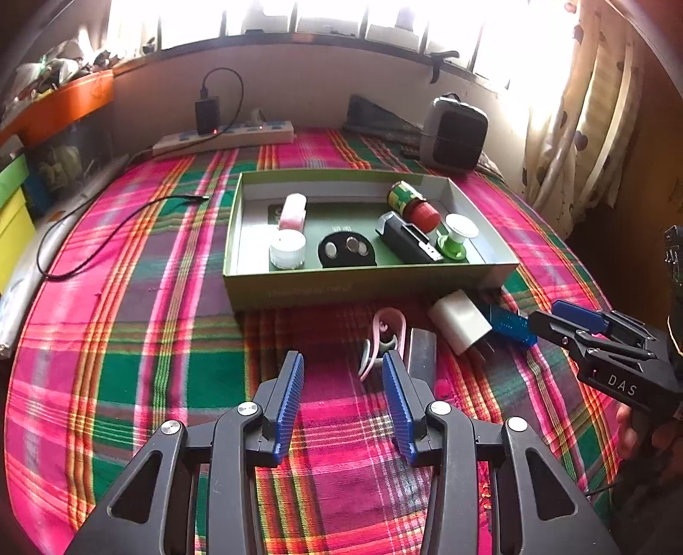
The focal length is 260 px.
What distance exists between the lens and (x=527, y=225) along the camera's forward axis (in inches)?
13.25

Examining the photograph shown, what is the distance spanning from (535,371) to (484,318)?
0.072 metres

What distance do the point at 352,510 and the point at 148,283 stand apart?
214mm

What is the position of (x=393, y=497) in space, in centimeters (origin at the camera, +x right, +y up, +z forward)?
(2.8, -11.0, 10.6)

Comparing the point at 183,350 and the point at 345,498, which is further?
the point at 183,350

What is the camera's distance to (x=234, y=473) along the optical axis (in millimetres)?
50

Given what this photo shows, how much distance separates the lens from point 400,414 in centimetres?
8.3

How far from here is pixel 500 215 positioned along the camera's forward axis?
13.06 inches

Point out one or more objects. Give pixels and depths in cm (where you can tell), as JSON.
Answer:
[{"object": "pink clip", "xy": [386, 329], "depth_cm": 16.1}, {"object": "green box", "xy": [372, 284], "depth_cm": 17.5}, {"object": "blue USB stick", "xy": [510, 327], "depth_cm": 17.8}, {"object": "white power strip", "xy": [226, 137], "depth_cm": 35.4}, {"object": "black cable", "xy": [120, 226]}, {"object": "grey bar", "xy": [421, 354], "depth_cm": 15.6}]

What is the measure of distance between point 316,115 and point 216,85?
0.726 feet

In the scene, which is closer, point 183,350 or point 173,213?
point 183,350

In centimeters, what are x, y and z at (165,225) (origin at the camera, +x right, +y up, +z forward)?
(-17.9, 6.6, 22.0)

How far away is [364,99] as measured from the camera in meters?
0.431

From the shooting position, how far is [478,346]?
17.3 cm

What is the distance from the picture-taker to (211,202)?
0.251 metres

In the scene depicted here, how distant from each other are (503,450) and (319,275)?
130mm

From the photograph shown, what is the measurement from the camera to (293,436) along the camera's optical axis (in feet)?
0.406

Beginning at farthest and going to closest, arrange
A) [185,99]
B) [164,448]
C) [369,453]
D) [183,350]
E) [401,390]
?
[185,99], [183,350], [369,453], [401,390], [164,448]
